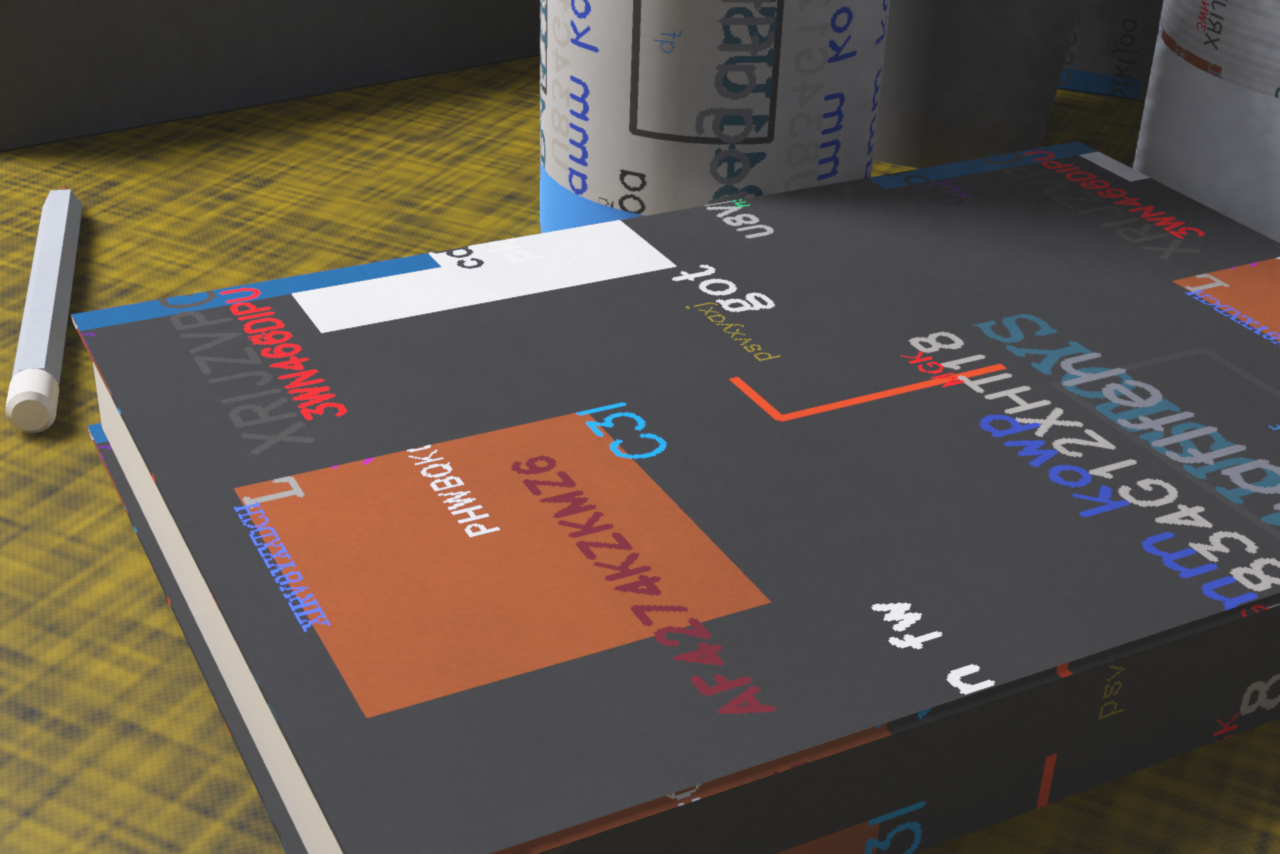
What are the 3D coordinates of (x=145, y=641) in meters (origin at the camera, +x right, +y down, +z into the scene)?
(-0.066, 0.029, 0.230)

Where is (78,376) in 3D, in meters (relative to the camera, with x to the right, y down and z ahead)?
(-0.096, -0.009, 0.293)

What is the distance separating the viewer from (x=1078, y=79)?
0.439m

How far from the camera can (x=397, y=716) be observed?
0.611 ft

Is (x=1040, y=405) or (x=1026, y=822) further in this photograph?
(x=1040, y=405)

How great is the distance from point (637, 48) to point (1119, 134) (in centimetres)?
15.7

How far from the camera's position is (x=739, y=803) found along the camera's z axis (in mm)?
181

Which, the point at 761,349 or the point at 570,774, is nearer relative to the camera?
the point at 570,774

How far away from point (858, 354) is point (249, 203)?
6.08 inches

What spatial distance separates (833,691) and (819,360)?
80 mm

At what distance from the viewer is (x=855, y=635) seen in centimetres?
20.2

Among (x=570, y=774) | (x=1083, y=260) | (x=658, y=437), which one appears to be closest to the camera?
(x=570, y=774)

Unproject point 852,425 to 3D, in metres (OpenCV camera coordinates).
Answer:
(0.030, 0.000, 0.245)

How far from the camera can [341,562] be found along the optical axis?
211 mm

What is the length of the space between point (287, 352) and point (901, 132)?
7.05 inches

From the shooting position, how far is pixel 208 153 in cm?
38.4

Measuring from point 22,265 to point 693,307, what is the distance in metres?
0.139

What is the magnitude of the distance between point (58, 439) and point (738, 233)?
0.119m

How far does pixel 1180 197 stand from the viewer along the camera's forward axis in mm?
325

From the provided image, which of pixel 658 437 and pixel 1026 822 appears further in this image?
pixel 658 437

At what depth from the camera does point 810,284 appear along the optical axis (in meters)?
0.285

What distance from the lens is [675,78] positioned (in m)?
0.309

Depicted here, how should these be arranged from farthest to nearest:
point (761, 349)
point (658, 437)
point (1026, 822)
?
1. point (761, 349)
2. point (658, 437)
3. point (1026, 822)
